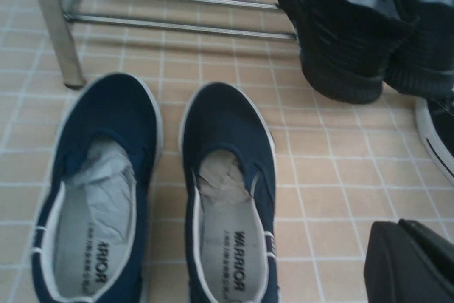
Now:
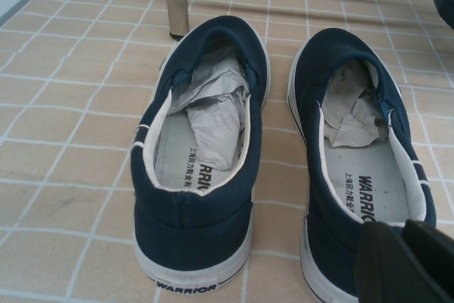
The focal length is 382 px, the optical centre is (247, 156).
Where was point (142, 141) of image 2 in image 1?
[40, 246]
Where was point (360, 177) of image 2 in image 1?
[236, 233]
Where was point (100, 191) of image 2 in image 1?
[10, 270]
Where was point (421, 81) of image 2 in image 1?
[296, 120]
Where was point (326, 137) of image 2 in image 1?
[209, 196]
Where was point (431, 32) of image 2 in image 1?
hidden
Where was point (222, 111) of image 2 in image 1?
[114, 187]
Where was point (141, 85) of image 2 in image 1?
[41, 147]
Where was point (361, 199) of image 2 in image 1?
[235, 255]
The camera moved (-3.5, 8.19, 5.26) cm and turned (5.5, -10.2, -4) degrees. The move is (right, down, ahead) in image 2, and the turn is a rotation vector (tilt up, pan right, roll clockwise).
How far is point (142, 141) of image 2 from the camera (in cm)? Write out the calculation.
Same point in image 1: (40, 246)
Lens distortion: small
Corrected for the turn = (40, 246) rotated by (-5.5, 10.2, 4) degrees = (111, 265)
Disparity in y = 265 - 141 = 124 px
Pixels from centre = 265 - 156 = 109 px
Depth = (focal length * move down - pixels from centre * move ahead) / disparity = (382 * 8.19 - 109 * 5.26) / 124 = (3128.58 - 573.34) / 124 = 2555.24 / 124 = 20.6 cm
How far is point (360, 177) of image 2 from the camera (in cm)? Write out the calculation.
Same point in image 1: (236, 233)
Lens distortion: small
Corrected for the turn = (236, 233) rotated by (-5.5, 10.2, 4) degrees = (298, 274)
Disparity in y = 274 - 177 = 97 px
Pixels from centre = 274 - 156 = 118 px
Depth = (focal length * move down - pixels from centre * move ahead) / disparity = (382 * 8.19 - 118 * 5.26) / 97 = (3128.58 - 620.68) / 97 = 2507.9 / 97 = 25.9 cm
